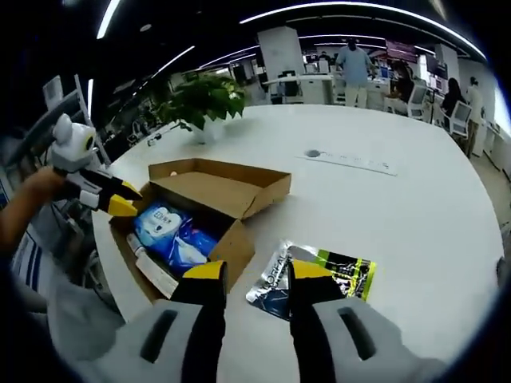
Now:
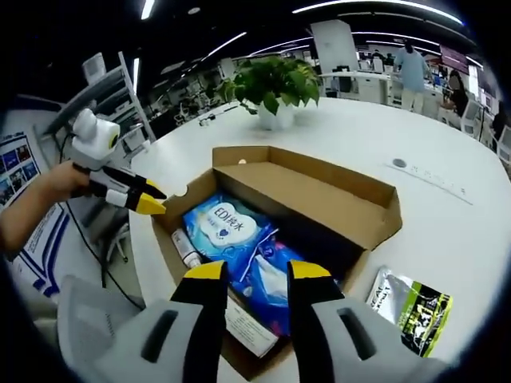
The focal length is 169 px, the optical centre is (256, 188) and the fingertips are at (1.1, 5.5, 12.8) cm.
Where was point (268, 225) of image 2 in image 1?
[186, 217]
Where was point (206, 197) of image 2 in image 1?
[148, 205]
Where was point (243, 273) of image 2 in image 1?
[170, 252]
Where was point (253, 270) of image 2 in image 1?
[175, 248]
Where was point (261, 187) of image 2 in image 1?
[182, 191]
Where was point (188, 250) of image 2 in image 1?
[137, 245]
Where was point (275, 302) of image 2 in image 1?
[184, 264]
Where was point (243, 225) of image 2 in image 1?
[171, 220]
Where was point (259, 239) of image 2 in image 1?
[179, 227]
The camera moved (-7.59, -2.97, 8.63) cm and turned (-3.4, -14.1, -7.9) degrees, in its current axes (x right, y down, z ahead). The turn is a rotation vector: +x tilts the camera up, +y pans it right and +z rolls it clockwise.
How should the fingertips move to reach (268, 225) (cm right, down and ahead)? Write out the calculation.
Match in image 1: (186, 217)
Lens distortion: too large to triangulate
Depth by eye ≈ 22.5 cm
Right of the camera = (x - centre x) * depth / focal length = (268 - 256) * 22.5 / 169 = 1.6 cm
Down from the camera = (y - centre y) * depth / focal length = (225 - 188) * 22.5 / 169 = 4.9 cm
Offset = (right, down, depth) - fingertips = (1.6, 4.9, 22.5) - (1.1, 5.5, 12.8) = (0.5, -0.6, 9.7) cm
Between the fingers? no
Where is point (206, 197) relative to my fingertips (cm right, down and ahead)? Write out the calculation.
Match in image 1: (148, 205)
Lens distortion: large, but it has little effect on this depth
Without the rotation = (148, 205) rotated by (3.4, 14.1, 7.9) degrees = (199, 183)
Parallax in y = 183 - 197 = -14 px
Pixels from centre = 183 - 188 = -5 px
Depth = (focal length * move down - pixels from centre * move ahead) / parallax = (169 * (-2.97) - (-5) * 8.63) / (-14) = (-501.93 - (-43.15)) / (-14) = -458.78 / (-14) = 32.8 cm
Right of the camera ≈ -10.0 cm
Down from the camera ≈ 1.8 cm
Offset = (right, down, depth) - fingertips = (-10.0, 1.8, 32.8) - (1.1, 5.5, 12.8) = (-11.1, -3.7, 20.0) cm
Between the fingers? no
